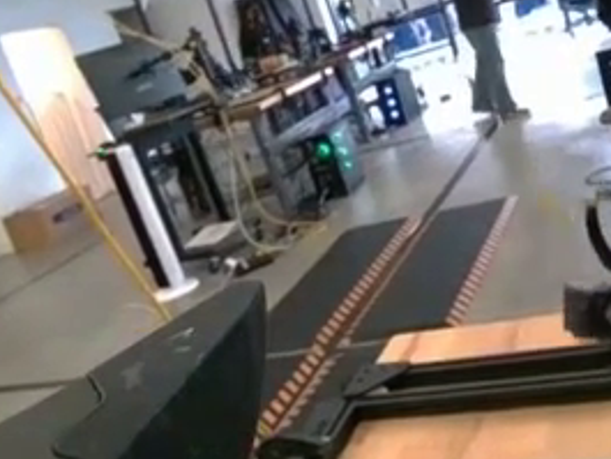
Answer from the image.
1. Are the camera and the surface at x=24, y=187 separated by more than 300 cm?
Yep.
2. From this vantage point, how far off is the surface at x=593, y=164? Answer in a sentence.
The z-distance from the camera to the surface at x=593, y=164 is 378 cm.
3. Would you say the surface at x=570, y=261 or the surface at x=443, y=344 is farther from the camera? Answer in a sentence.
Ranking the surface at x=570, y=261 and the surface at x=443, y=344 by depth, the farther comes out as the surface at x=570, y=261.
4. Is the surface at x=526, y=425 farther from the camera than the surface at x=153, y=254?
Nope.
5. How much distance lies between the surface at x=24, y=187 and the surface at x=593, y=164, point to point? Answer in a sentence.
Going straight from the surface at x=24, y=187 to the surface at x=593, y=164 covers 414 cm.
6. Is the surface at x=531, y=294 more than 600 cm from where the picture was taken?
Nope.
